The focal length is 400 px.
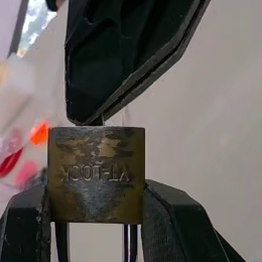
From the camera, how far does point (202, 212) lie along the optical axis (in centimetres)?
7.7

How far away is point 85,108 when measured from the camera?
101mm

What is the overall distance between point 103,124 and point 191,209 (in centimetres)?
3.8

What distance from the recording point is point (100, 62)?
0.096 metres

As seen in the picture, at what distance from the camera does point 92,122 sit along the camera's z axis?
0.104 meters

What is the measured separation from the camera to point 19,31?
1212mm

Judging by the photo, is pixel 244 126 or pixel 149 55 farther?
pixel 244 126

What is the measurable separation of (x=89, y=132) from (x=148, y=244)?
0.031 metres

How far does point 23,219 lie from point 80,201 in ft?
0.082

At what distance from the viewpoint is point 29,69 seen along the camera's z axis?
2.144ft

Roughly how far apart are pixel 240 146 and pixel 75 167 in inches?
7.55

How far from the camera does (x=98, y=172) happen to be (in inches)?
3.85

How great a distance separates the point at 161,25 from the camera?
0.089 metres

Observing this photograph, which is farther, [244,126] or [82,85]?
[244,126]

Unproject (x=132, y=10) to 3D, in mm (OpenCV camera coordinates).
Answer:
(0, -26, 88)

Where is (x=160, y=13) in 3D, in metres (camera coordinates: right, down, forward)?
(0.006, -0.025, 0.088)

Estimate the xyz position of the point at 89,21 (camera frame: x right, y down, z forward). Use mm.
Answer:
(-10, -25, 94)

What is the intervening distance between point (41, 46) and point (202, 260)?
0.689m

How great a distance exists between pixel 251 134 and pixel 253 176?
0.029 m

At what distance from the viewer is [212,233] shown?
0.240 feet

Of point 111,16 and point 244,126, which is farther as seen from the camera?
point 244,126
